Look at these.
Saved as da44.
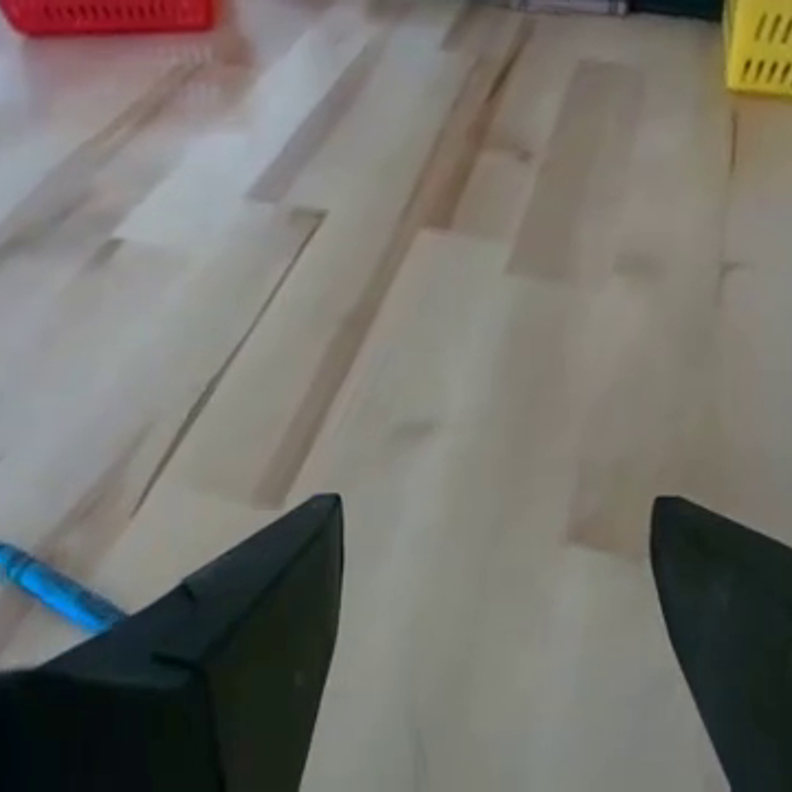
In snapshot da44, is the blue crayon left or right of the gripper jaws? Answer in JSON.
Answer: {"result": "left"}
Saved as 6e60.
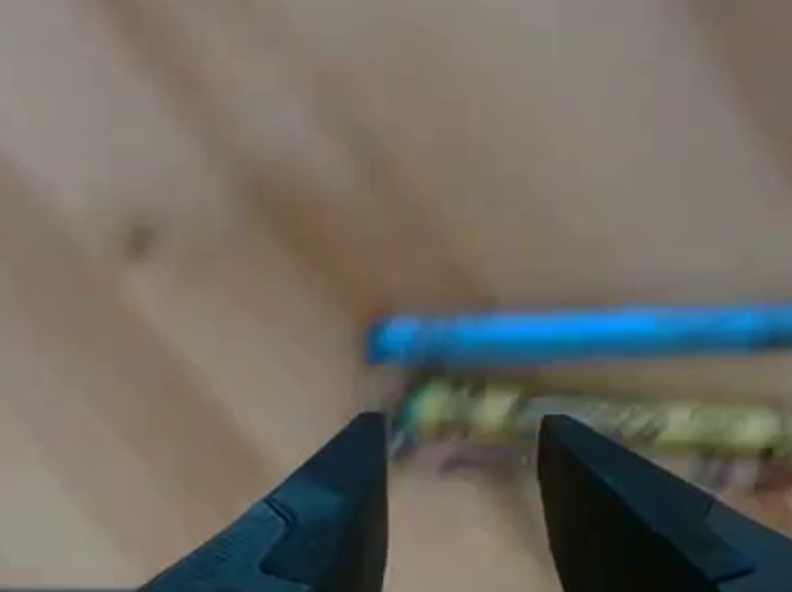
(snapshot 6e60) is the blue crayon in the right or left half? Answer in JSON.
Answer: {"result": "right"}
